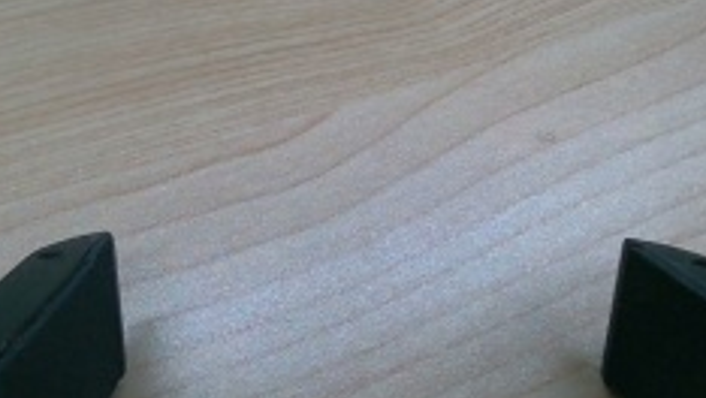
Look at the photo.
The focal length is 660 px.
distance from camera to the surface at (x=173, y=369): 107 millimeters
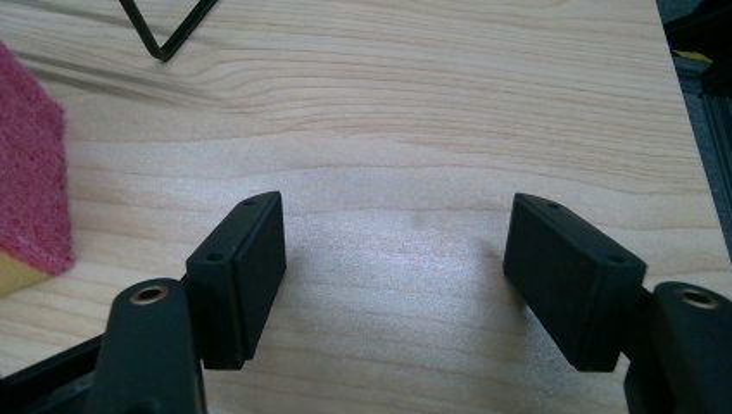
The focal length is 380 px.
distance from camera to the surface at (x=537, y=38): 154 millimeters
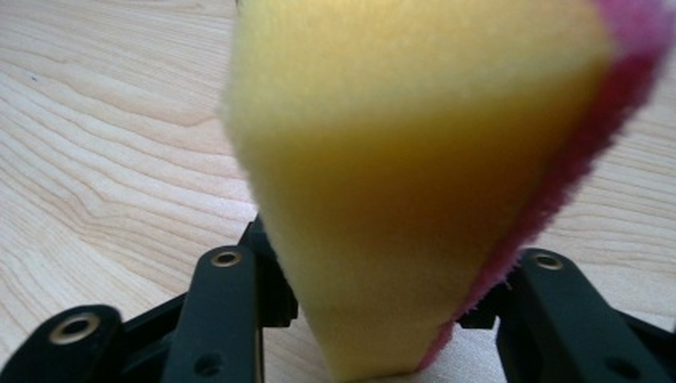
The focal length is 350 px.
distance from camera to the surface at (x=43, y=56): 239 millimeters
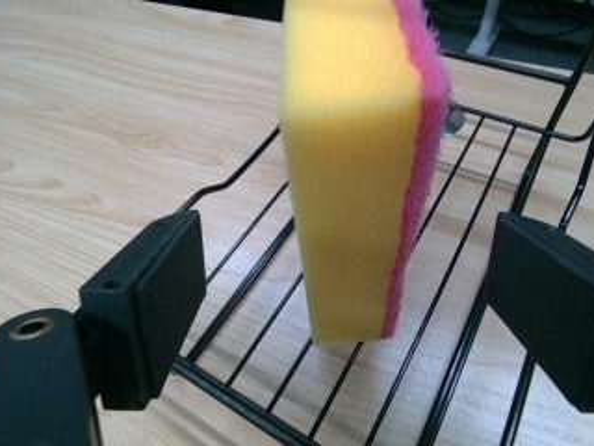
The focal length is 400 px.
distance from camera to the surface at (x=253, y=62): 345 millimeters
